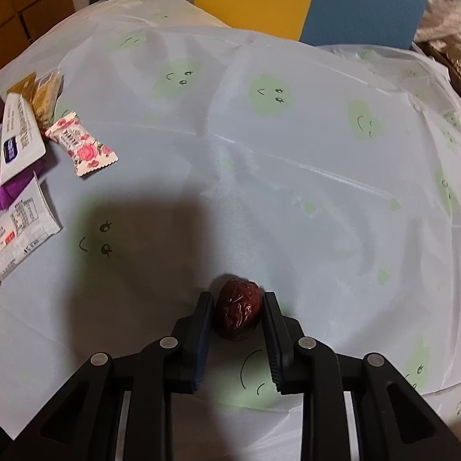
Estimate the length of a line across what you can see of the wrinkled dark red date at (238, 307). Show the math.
Real size ~ 3.3 cm
Edges: (229, 340), (247, 279)
Size in the image = sqrt((247 - 229)**2 + (340 - 279)**2) = 64 px
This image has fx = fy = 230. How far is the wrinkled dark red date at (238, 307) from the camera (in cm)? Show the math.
Distance = focal length * real size / size in the image = 230 * 3.3 / 64 = 11.9 cm
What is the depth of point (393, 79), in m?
0.41
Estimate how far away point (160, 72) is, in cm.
17.9
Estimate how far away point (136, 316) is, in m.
0.12
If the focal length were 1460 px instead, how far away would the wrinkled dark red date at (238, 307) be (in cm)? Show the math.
Distance = focal length * real size / size in the image = 1460 * 3.3 / 64 = 75.3 cm
